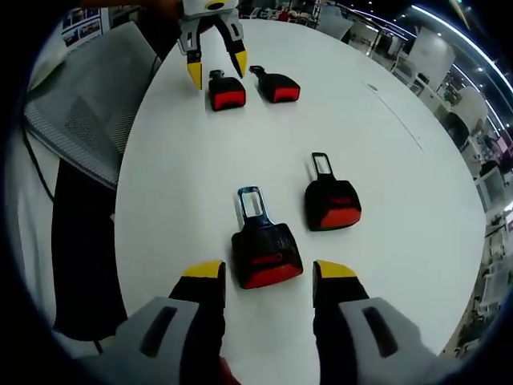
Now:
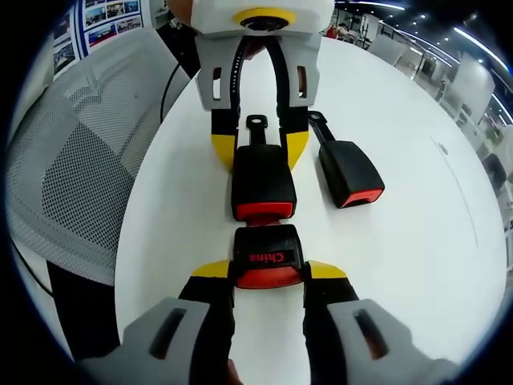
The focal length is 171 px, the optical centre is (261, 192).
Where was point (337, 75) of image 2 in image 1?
[278, 46]
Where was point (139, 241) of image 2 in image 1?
[144, 137]
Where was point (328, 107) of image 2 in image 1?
[266, 64]
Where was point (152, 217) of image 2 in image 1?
[153, 124]
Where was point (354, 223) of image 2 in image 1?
[285, 110]
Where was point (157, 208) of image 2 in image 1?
[156, 119]
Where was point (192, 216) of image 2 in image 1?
[182, 116]
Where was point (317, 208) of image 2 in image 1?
[258, 104]
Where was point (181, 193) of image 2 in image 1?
[173, 109]
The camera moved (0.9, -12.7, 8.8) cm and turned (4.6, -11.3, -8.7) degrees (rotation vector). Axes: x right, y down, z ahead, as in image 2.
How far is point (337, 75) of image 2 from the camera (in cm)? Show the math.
Match in image 1: (278, 46)
Lens distortion: too large to triangulate
Depth ≈ 33.5 cm
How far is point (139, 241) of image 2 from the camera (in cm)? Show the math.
Match in image 1: (144, 137)
Lens distortion: too large to triangulate
Depth ≈ 13.1 cm
